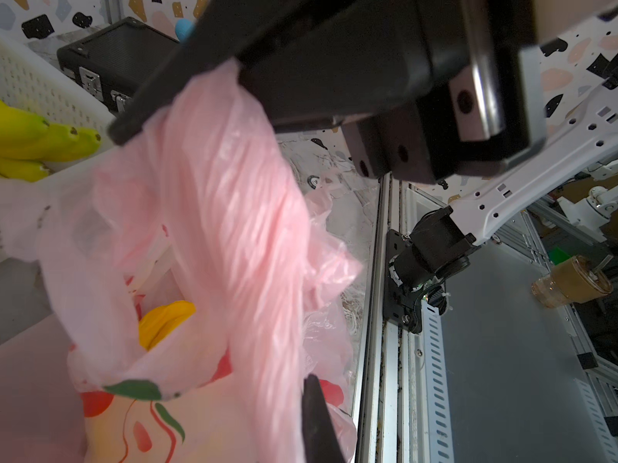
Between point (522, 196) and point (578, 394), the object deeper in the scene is point (578, 394).
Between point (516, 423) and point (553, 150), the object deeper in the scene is point (516, 423).
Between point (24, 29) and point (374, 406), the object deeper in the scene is point (24, 29).
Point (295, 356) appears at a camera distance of 6.3 cm.
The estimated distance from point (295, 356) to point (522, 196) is 38.0 cm.
